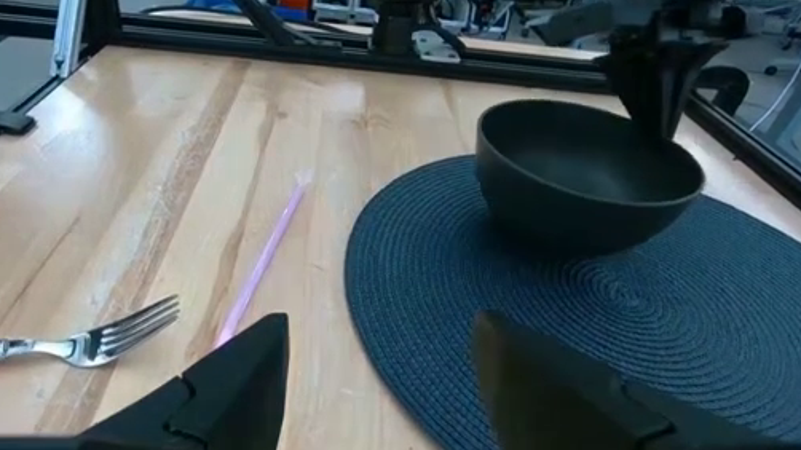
The horizontal offset in the image from the tool tip to the pink straw is 0.064 meters to the left.
Along where the gripper points, the separation between its tips and the fork is 0.146 meters.
Looking down the gripper's axis, the fingertips are behind the pink straw by 0.185 meters.
